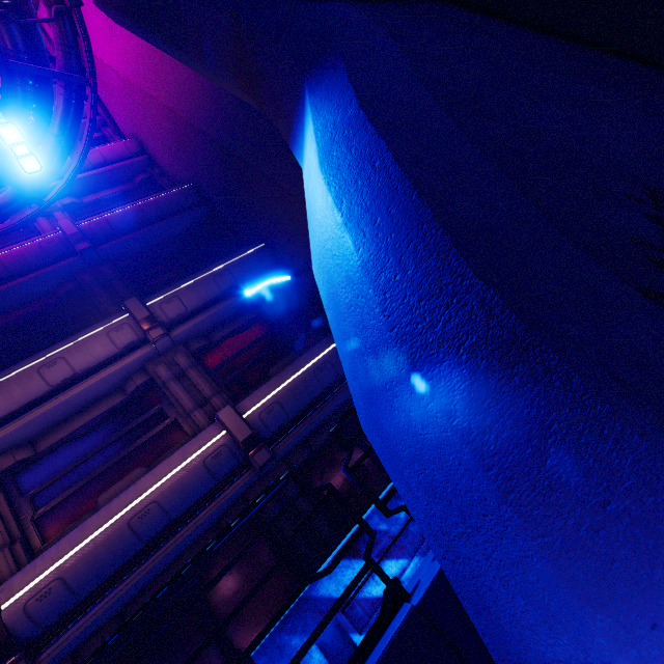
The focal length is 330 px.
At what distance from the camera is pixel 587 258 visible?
4.46ft

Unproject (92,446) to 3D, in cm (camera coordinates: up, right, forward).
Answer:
(-296, -618, 858)

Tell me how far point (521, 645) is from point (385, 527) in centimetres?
213

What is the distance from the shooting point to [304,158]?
3.47 m

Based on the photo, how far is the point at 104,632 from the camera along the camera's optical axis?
639cm

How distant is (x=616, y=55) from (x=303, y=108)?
15.9 feet

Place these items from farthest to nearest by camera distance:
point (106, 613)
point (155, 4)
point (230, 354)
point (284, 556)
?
point (230, 354)
point (106, 613)
point (155, 4)
point (284, 556)

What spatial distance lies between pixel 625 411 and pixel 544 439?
0.74ft

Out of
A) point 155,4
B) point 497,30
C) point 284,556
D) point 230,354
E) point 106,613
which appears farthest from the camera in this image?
point 230,354

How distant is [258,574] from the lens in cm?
738

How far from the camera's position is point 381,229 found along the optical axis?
1.64 meters

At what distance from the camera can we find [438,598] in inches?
87.4

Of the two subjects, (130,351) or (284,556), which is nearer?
(284,556)

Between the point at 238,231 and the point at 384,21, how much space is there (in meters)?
9.39

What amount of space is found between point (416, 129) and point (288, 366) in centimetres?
778

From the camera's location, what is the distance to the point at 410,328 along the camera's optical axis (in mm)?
1378

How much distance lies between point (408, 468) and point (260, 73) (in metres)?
4.95

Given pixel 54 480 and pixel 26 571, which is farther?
pixel 54 480

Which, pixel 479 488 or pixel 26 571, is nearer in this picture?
pixel 479 488

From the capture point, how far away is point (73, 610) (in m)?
6.12

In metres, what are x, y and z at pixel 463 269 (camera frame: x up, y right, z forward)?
(0.24, 0.51, 1.29)

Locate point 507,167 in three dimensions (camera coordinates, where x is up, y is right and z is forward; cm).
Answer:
(121, 129, 244)

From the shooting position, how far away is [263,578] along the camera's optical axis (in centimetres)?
238
